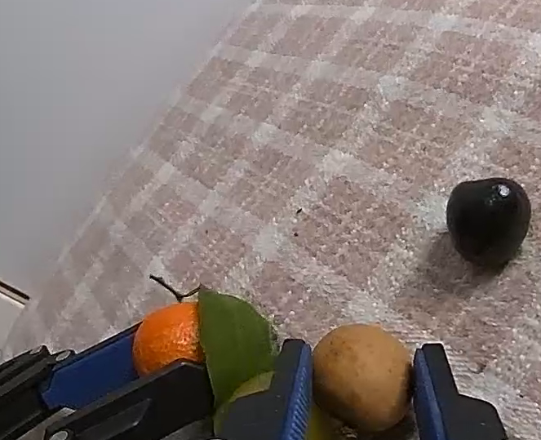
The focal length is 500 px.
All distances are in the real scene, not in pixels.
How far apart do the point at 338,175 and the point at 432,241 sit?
0.05m

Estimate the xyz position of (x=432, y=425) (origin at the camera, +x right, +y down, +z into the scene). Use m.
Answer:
(0.030, 0.039, 0.086)

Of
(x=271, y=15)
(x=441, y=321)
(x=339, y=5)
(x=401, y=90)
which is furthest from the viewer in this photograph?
(x=271, y=15)

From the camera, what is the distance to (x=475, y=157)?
150 mm

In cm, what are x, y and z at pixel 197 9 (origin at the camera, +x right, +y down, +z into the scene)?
(-5.2, -13.9, 31.4)

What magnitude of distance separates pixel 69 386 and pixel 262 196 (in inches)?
4.14

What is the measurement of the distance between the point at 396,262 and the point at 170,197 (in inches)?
5.12

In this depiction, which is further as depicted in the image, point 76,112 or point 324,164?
point 76,112

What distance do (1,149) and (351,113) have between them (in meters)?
0.22

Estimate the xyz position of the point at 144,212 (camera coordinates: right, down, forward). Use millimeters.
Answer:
(-65, -4, 251)

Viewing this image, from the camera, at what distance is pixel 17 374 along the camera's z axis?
182 millimetres

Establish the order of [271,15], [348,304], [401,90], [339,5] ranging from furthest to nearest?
1. [271,15]
2. [339,5]
3. [401,90]
4. [348,304]

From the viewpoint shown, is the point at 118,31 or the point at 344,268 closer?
the point at 344,268

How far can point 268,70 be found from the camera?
249 mm

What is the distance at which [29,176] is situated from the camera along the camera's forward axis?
0.30m

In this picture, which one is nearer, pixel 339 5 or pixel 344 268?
pixel 344 268

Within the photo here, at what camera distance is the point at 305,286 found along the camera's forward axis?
0.543 feet

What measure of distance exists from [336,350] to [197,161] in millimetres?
149

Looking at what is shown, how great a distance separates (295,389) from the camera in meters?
0.10

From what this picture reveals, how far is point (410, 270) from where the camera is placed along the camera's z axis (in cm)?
14.5

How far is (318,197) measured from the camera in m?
0.18

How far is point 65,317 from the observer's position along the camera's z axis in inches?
10.04

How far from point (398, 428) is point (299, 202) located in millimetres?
91
